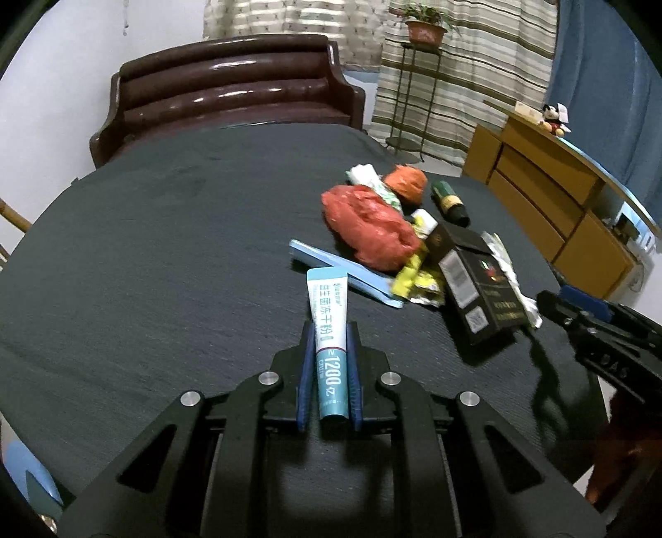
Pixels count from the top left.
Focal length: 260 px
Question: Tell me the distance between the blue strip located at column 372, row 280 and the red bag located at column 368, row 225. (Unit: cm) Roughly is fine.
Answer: 4

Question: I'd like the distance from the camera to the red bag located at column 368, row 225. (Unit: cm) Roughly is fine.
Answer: 17

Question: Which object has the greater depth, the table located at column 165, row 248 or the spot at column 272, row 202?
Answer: spot at column 272, row 202

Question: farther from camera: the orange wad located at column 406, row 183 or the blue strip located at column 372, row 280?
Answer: orange wad

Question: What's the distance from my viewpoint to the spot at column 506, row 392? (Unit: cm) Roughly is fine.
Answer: 12

